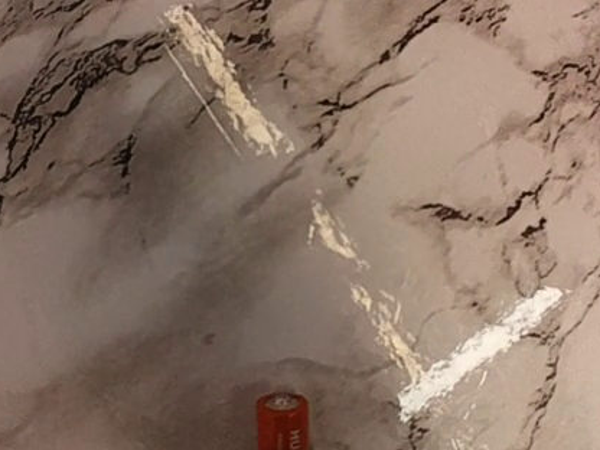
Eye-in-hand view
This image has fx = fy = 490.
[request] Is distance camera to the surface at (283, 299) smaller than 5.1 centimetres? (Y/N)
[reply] N.
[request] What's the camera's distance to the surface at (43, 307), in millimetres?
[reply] Approximately 90 millimetres.
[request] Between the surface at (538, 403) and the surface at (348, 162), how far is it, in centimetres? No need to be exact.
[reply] Approximately 7 centimetres.
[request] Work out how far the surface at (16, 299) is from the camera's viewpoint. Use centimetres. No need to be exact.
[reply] Approximately 9 centimetres.
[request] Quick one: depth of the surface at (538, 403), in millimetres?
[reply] Approximately 98 millimetres.
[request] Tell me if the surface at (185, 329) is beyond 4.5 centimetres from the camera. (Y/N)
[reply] Y.
